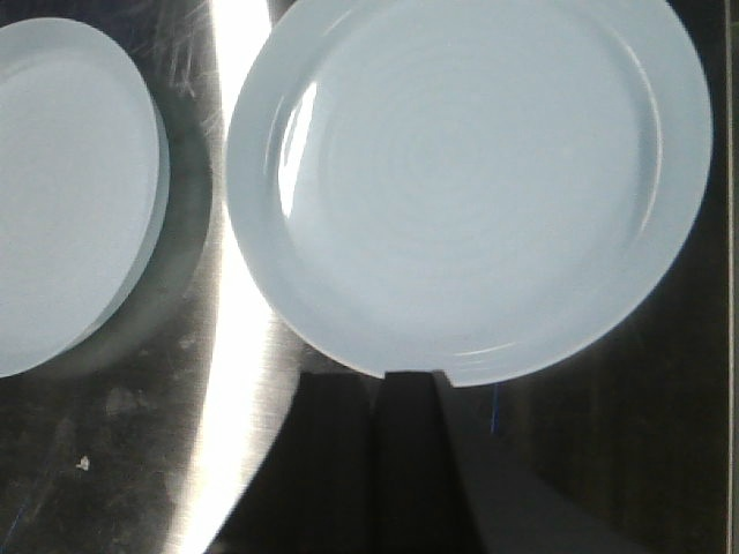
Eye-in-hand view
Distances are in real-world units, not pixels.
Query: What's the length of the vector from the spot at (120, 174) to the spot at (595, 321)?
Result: about 22.2 cm
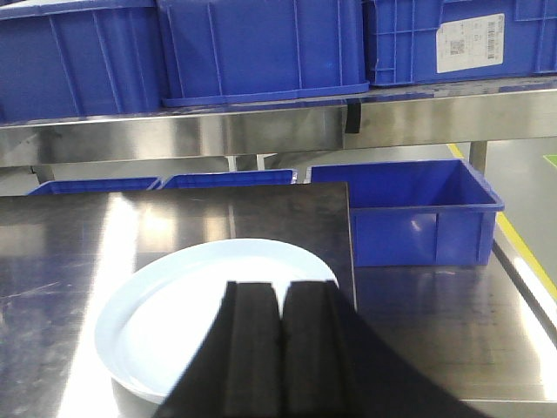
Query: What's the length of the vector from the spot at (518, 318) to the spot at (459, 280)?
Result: about 14.1 cm
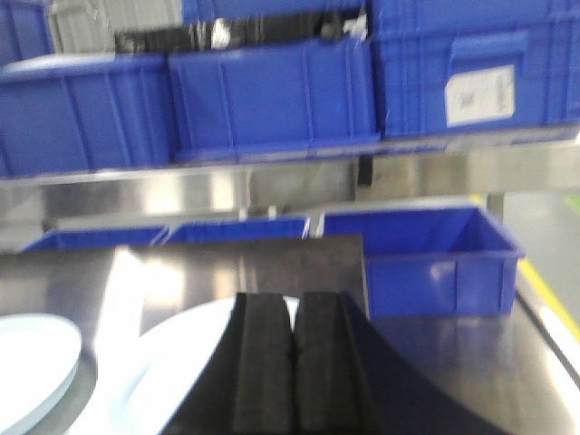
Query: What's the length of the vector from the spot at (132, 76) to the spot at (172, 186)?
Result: about 19.1 cm
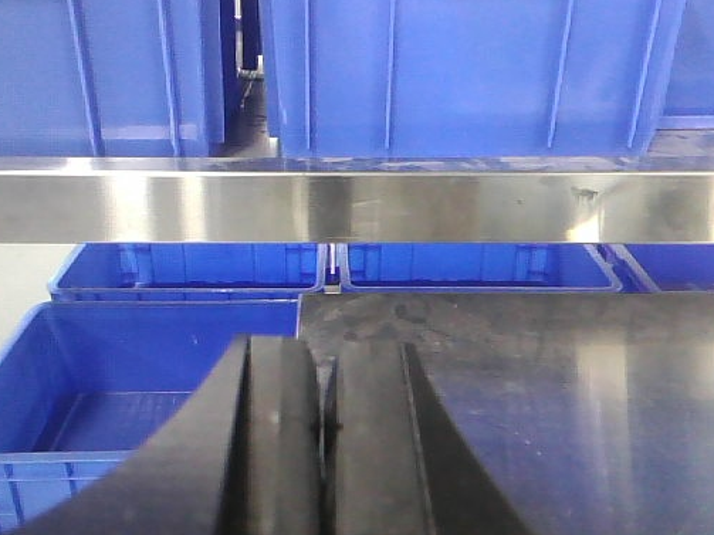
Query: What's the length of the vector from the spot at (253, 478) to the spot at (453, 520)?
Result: about 2.5 cm
